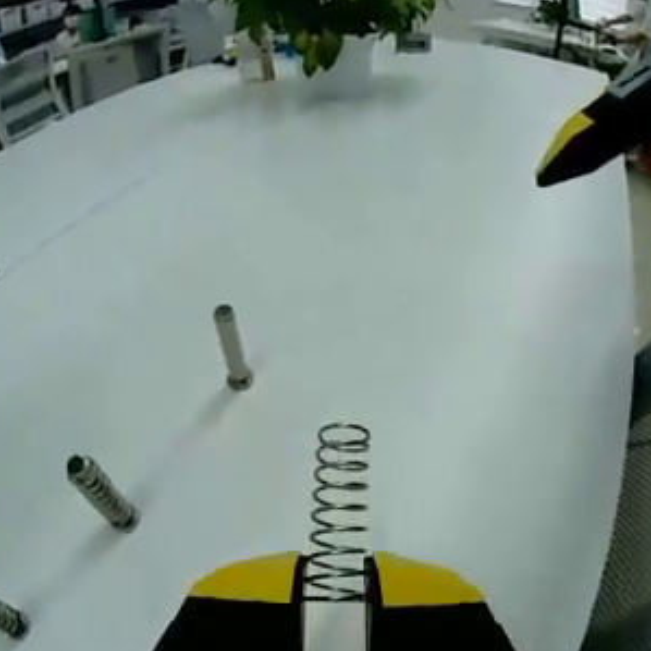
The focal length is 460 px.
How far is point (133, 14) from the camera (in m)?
4.40
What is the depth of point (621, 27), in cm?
223.9
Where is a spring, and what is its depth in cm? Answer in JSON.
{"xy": [347, 443], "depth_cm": 24.7}
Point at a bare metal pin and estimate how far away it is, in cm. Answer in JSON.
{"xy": [90, 482], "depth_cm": 18.1}
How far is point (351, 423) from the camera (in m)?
0.26
